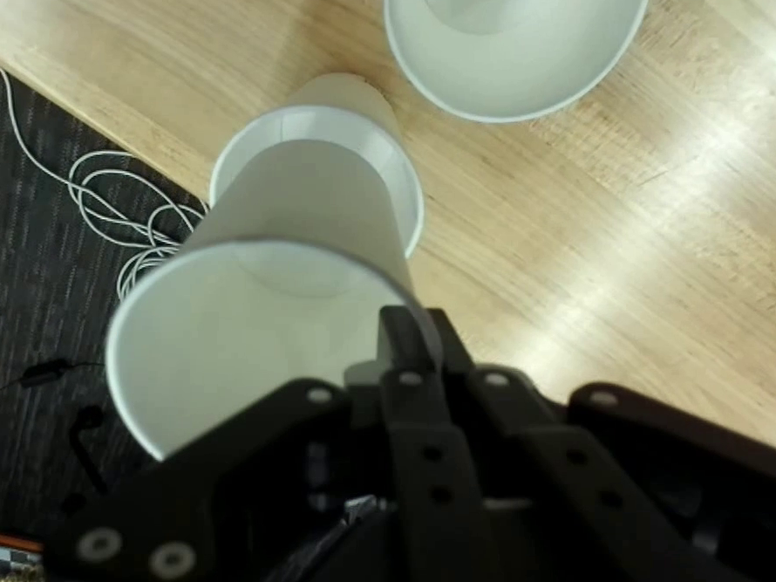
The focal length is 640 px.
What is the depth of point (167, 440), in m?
0.16
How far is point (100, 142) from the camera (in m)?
1.39
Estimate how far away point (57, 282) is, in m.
1.61
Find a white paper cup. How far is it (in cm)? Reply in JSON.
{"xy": [508, 36], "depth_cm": 26.5}
